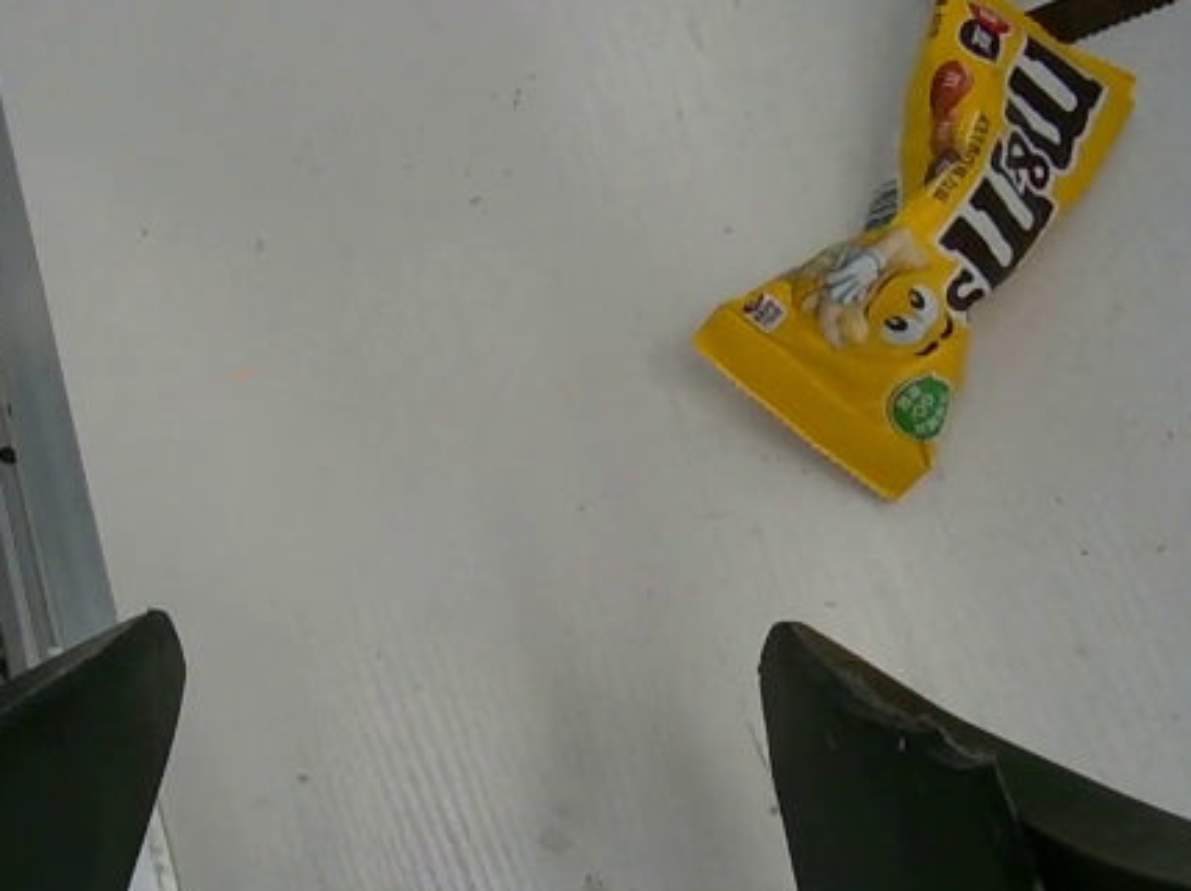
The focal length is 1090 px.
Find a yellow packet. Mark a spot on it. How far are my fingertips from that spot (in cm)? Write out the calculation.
Where the fingertips would meet: pixel (468, 648), depth ≈ 14.9 cm
Yellow packet: pixel (850, 345), depth ≈ 25.6 cm
Forward = object depth − fingertip depth = 25.6 − 14.9 = 10.7 cm
Right of the fingertips ≈ 8.6 cm
Down from the fingertips ≈ -5.9 cm
Total distance = √(forward² + right² + down²) = √(10.7² + 8.6² + (-5.9)²) = 14.9 cm
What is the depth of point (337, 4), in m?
0.33
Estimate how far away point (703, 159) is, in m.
0.30
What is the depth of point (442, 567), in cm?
29.1
